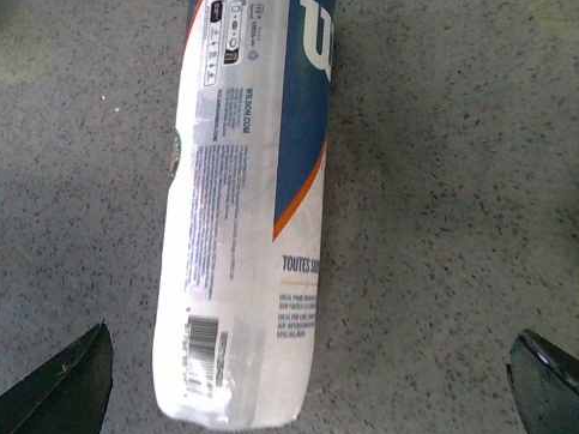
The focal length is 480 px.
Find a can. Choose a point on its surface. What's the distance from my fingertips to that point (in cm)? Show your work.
Where the fingertips would meet: at (300, 340), depth ~ 10.0 cm
Can: at (252, 180), depth ~ 19.8 cm
Forward = object depth - fingertip depth = 19.8 - 10.0 = 9.8 cm
Right of the fingertips ~ -1.2 cm
Down from the fingertips ~ -4.4 cm
Straight-line distance = sqrt(forward**2 + right**2 + down**2) = sqrt(9.8**2 + (-1.2)**2 + (-4.4)**2) = 10.8 cm
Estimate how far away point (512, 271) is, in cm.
21.7
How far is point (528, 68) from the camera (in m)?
0.225
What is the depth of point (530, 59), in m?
0.226
